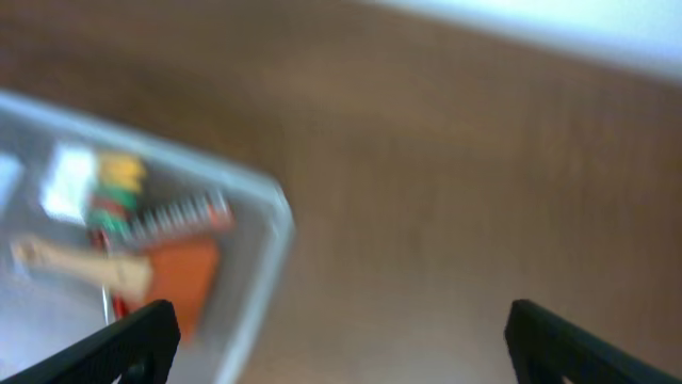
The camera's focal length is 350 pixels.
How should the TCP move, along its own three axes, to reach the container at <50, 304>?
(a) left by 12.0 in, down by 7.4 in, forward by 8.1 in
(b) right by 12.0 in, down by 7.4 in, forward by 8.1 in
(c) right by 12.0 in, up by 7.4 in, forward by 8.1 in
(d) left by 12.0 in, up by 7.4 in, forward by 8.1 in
(a)
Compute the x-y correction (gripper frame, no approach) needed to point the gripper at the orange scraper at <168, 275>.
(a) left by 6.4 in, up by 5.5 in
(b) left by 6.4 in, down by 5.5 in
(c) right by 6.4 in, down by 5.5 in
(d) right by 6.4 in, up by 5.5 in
(b)
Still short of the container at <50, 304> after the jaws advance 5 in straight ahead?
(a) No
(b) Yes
(b)
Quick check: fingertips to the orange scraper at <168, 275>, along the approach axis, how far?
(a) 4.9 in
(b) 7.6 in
(b)
